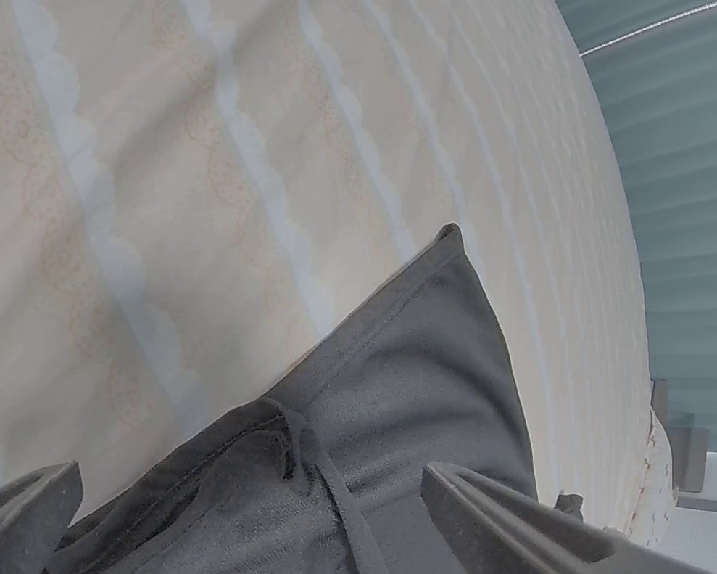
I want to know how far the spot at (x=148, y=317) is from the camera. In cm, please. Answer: Depth: 12.4 cm.
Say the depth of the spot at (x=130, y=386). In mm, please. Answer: Estimated at 117 mm.
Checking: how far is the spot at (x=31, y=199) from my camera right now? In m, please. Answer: The spot at (x=31, y=199) sits about 0.094 m away.
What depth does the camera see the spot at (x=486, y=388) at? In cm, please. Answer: Depth: 27.0 cm.
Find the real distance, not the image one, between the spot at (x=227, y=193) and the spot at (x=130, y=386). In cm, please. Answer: approx 8.9 cm
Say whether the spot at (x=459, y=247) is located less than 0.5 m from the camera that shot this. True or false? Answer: True
